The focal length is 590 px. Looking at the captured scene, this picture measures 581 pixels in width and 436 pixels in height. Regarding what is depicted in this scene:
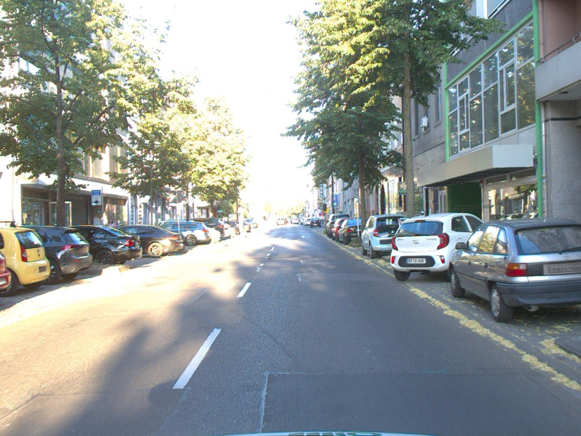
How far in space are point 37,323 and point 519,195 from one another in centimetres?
1905

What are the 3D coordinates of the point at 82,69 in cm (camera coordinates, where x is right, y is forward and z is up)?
(-614, 1744, 418)

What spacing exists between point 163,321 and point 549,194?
38.3 feet

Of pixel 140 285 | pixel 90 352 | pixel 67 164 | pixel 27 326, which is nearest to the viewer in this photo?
pixel 90 352

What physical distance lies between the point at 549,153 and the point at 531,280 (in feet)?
30.2

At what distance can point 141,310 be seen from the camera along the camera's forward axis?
10.3 m

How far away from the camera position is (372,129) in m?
29.2

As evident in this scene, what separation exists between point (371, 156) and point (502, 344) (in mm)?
25180

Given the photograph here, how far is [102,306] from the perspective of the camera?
11.1 metres

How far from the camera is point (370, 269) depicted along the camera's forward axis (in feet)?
58.0

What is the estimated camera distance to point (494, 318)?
8.69 m

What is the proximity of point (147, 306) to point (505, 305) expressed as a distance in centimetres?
622

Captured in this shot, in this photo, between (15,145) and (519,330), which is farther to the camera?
(15,145)

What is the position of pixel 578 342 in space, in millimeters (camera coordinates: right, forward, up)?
(3287, 6631, -1354)

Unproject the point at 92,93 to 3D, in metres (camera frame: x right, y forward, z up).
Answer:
(-5.70, 16.99, 3.40)

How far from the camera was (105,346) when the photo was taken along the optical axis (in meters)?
7.45

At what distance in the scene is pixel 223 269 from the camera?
18.8 metres

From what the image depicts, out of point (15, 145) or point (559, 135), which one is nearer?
point (559, 135)

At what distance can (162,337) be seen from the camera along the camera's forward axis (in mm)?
7792

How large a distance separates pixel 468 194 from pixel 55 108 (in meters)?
17.0

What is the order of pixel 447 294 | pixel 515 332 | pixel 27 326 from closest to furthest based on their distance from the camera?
pixel 515 332
pixel 27 326
pixel 447 294

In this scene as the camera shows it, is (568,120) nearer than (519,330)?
No

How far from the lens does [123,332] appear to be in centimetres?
828
